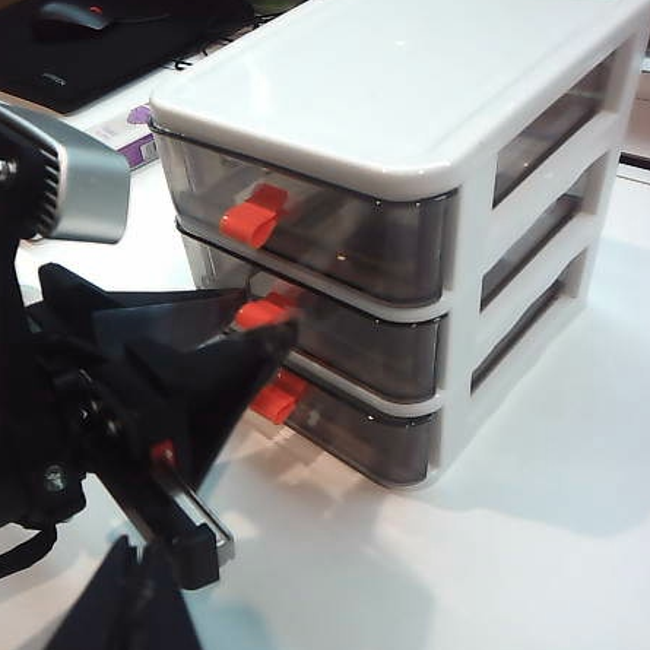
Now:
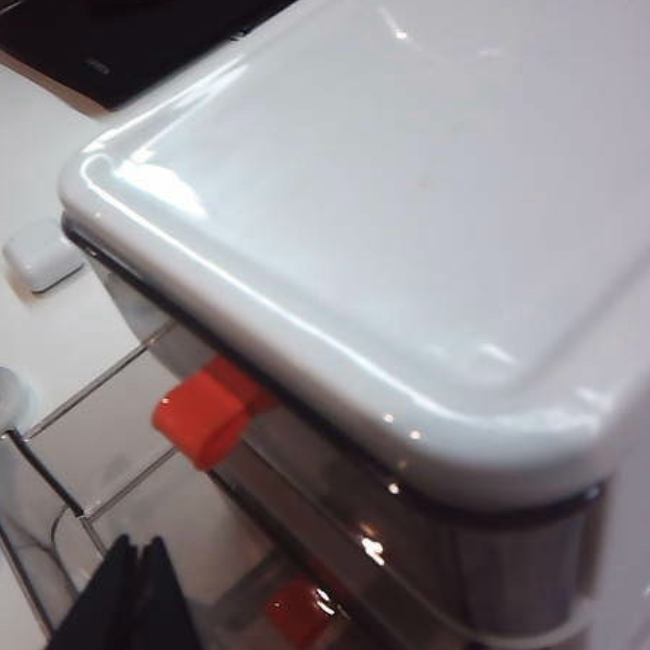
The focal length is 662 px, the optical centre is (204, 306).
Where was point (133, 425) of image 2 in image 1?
hidden
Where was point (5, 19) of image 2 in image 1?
out of view
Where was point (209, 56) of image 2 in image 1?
[147, 78]
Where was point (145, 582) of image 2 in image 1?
on the gripper
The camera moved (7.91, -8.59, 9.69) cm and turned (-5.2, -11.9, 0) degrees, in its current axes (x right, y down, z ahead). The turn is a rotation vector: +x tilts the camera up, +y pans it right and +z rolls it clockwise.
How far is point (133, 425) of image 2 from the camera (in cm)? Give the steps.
In image 1: hidden, so can't triangulate
Depth by eye ≈ 31.0 cm
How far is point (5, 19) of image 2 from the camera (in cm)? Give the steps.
In image 1: out of view, so can't triangulate
Depth by eye ≈ 76.6 cm
